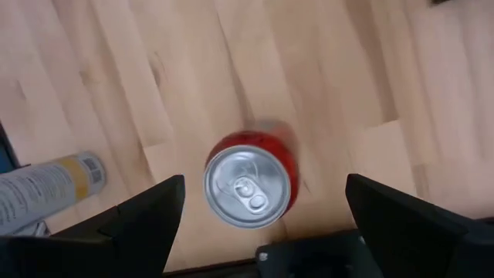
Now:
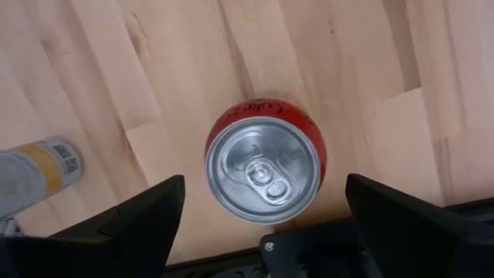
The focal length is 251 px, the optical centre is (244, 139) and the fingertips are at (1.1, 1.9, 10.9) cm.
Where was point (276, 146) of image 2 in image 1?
[257, 168]
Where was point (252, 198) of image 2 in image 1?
[239, 208]
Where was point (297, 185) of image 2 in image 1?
[273, 199]
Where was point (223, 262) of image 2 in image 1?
[222, 270]
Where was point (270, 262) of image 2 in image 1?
[264, 272]
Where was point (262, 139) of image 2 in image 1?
[246, 162]
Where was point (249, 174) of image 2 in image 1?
[236, 188]
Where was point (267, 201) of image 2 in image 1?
[250, 211]
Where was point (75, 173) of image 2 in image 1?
[99, 183]
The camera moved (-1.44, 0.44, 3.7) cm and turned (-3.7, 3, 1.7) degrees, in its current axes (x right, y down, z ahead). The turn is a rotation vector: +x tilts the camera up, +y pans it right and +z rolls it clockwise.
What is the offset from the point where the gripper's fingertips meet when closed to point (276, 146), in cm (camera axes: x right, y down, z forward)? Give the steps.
In image 1: (257, 168)
Lens distortion: small
Without the rotation = (257, 168) rotated by (3.7, -3, -1.7) degrees = (244, 151)
Parallax in x = 244 - 276 = -32 px
Pixels from centre = 244 - 244 = 0 px
Depth = (focal length * move right - pixels from centre * move ahead) / parallax = (251 * (-1.44) - 0 * 3.7) / (-32) = (-361.44 - 0) / (-32) = -361.44 / (-32) = 11.3 cm
Right of the camera = (x - centre x) * depth / focal length = (276 - 244) * 11.3 / 251 = 1.4 cm
Down from the camera = (y - centre y) * depth / focal length = (146 - 139) * 11.3 / 251 = 0.3 cm
From the fingertips = (right, down, depth) - fingertips = (1.4, 0.3, 11.3) - (1.1, 1.9, 10.9) = (0.3, -1.6, 0.4) cm
Between the fingers? maybe
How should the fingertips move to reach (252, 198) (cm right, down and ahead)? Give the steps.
In image 1: (239, 208)
Lens distortion: small
Without the rotation = (239, 208) rotated by (3.7, -3, -1.7) degrees = (228, 191)
Parallax in x = 228 - 252 = -24 px
Pixels from centre = 228 - 244 = -16 px
Depth = (focal length * move right - pixels from centre * move ahead) / parallax = (251 * (-1.44) - (-16) * 3.7) / (-24) = (-361.44 - (-59.2)) / (-24) = -302.24 / (-24) = 12.6 cm
Right of the camera = (x - centre x) * depth / focal length = (252 - 244) * 12.6 / 251 = 0.4 cm
Down from the camera = (y - centre y) * depth / focal length = (198 - 139) * 12.6 / 251 = 3.0 cm
From the fingertips = (right, down, depth) - fingertips = (0.4, 3.0, 12.6) - (1.1, 1.9, 10.9) = (-0.7, 1.1, 1.7) cm
Between the fingers? maybe
